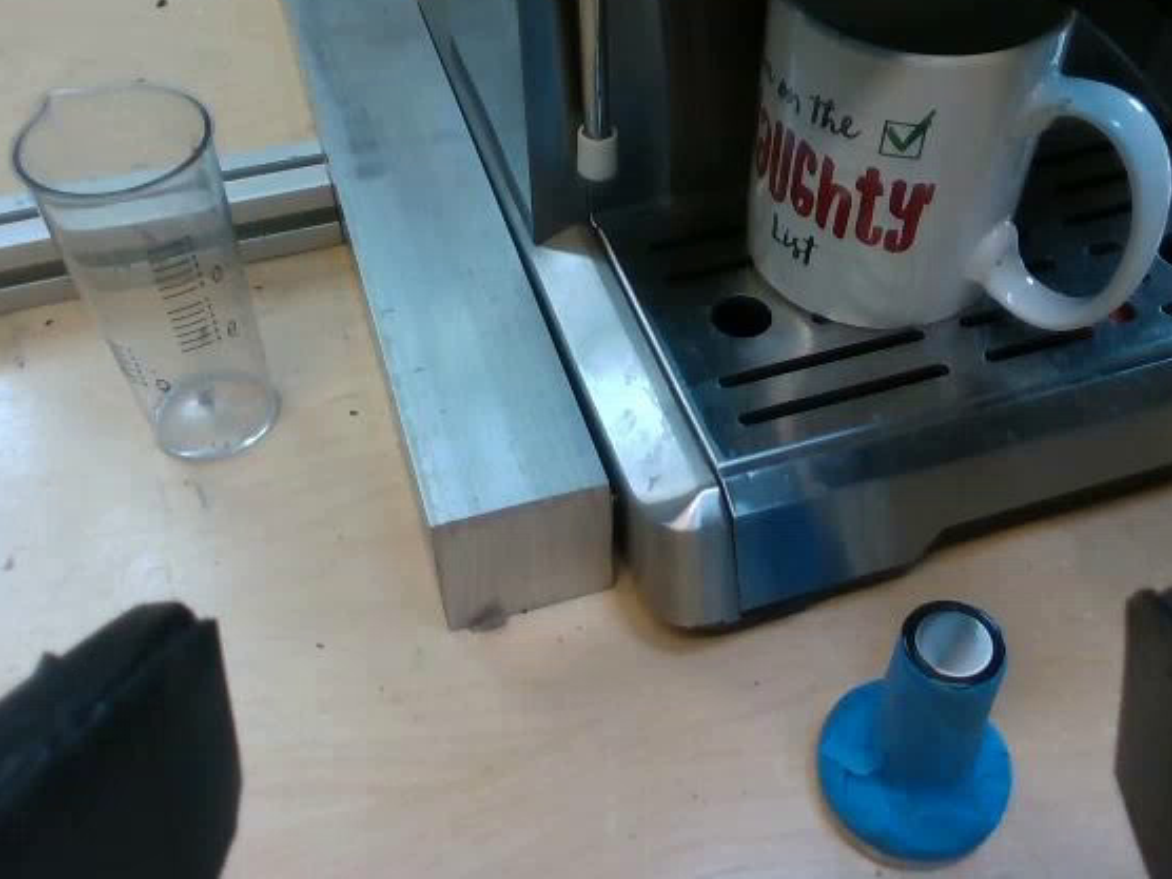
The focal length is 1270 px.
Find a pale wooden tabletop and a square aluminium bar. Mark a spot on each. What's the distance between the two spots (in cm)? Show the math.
Pale wooden tabletop: at (342, 563), depth ≈ 39.5 cm
Square aluminium bar: at (458, 395), depth ≈ 37.4 cm
Difference in the image plane ≈ 6.5 cm
Depth difference = 39.5 - 37.4 = 2.1 cm
Total distance = √(difference in the image plane² + depth difference²) = √(6.5² + 2.1²) = 6.8 cm
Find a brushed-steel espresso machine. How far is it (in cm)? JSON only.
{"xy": [669, 500], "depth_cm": 34.6}
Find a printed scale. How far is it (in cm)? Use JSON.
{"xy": [190, 306], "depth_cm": 37.2}
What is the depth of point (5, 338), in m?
0.458
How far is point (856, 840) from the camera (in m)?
0.336
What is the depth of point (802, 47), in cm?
33.3
